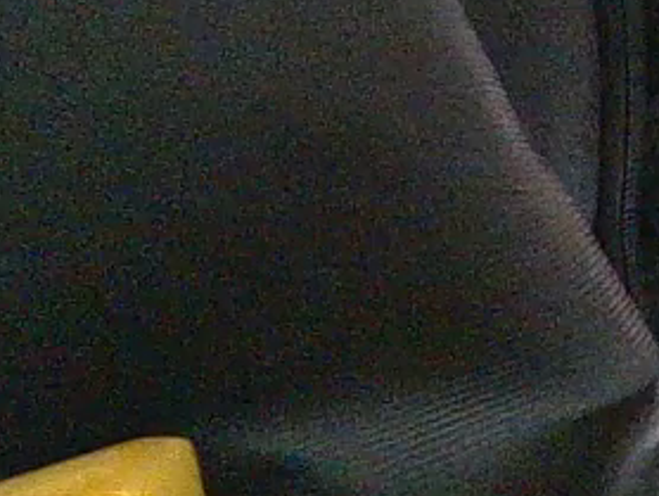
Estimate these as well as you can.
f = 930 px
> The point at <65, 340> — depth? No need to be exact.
115 millimeters
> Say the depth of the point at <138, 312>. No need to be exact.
116 millimeters
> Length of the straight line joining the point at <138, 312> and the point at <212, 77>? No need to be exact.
29 millimeters
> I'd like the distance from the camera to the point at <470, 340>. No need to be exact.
117 millimeters
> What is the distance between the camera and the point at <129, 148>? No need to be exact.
113 millimeters
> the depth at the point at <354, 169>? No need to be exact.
116 millimeters
